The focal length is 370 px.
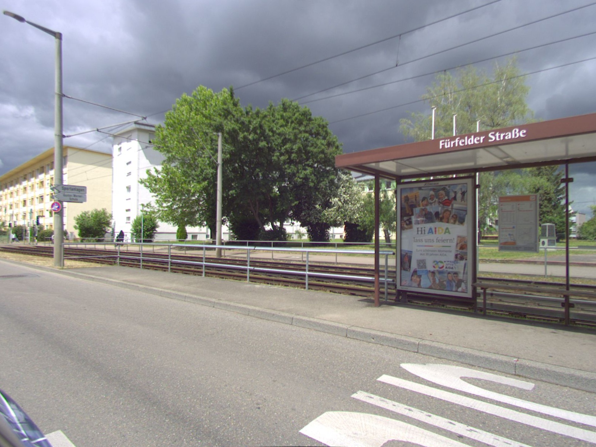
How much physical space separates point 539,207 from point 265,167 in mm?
21215

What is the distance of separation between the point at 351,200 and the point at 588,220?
39119 mm

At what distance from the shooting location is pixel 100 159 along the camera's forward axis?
60932mm

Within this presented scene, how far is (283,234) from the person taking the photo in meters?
28.3

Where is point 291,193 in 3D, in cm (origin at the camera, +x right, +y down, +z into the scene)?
(-49, -214, 2726)

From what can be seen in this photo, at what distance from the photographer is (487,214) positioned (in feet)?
18.8

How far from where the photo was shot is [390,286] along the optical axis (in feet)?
33.0

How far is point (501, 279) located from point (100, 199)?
65.6m

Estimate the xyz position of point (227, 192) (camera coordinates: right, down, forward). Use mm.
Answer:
(-5466, -2344, 29044)

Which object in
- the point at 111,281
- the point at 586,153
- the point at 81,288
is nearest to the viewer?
the point at 586,153

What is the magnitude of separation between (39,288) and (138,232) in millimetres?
29177

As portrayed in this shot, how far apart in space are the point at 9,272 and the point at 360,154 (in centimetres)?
1497

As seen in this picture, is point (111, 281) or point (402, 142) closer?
point (402, 142)

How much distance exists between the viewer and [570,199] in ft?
16.6

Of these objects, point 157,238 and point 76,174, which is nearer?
point 157,238

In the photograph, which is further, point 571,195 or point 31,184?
point 31,184

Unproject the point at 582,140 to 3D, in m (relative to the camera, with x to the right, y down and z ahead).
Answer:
(3.34, -0.94, 4.31)

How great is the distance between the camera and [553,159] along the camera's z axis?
17.1 ft

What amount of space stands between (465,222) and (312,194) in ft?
77.6

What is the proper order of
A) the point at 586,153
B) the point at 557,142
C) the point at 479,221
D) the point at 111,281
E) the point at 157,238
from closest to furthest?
1. the point at 557,142
2. the point at 586,153
3. the point at 479,221
4. the point at 111,281
5. the point at 157,238

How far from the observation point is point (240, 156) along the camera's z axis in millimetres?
24796

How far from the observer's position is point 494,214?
18.8 feet

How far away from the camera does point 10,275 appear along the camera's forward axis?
13014 millimetres
